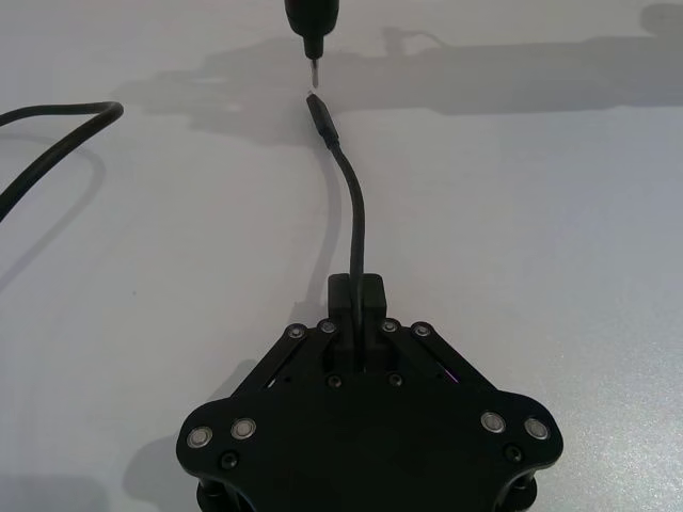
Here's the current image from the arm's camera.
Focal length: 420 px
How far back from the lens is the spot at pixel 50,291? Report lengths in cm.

about 19.1 cm

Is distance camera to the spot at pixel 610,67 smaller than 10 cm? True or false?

false

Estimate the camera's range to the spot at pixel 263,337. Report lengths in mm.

about 174 mm

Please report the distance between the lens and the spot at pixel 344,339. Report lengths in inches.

about 5.7 in

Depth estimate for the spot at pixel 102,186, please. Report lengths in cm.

about 22.4 cm

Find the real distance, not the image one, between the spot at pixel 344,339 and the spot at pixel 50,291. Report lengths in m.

about 0.142 m

